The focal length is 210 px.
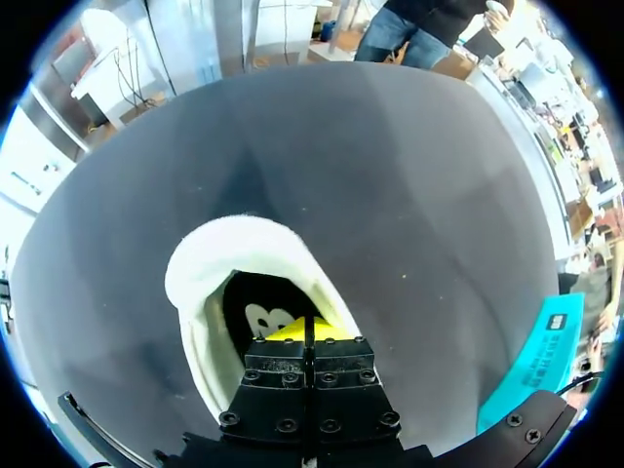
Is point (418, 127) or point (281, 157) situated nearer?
point (281, 157)

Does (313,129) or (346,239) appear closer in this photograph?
(346,239)

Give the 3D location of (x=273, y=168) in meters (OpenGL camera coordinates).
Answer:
(-0.036, 0.069, -0.191)

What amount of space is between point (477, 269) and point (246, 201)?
291 millimetres

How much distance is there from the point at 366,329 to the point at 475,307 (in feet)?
0.544

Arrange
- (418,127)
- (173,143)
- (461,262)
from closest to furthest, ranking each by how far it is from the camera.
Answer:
(173,143), (461,262), (418,127)

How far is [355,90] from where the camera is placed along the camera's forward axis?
9.38 inches

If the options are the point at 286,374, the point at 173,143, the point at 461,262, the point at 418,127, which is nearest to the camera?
the point at 286,374

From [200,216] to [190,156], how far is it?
2.89 inches

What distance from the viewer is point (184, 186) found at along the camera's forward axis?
0.568ft

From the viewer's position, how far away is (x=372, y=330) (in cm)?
17.1

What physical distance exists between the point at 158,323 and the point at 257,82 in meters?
0.310

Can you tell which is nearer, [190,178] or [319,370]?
[319,370]

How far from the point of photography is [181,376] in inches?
5.25

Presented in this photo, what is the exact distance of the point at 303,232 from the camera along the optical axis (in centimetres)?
18.1

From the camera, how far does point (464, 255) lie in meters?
0.206

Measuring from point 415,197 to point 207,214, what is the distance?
0.717ft

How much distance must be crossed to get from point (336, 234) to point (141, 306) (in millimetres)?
204

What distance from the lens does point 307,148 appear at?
201 mm

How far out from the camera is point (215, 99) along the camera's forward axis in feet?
0.660

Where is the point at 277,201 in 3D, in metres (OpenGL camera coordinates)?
(-0.030, 0.034, -0.184)

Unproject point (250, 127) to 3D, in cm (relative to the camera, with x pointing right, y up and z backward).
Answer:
(-6.7, 12.3, -19.8)

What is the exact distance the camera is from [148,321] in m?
0.140
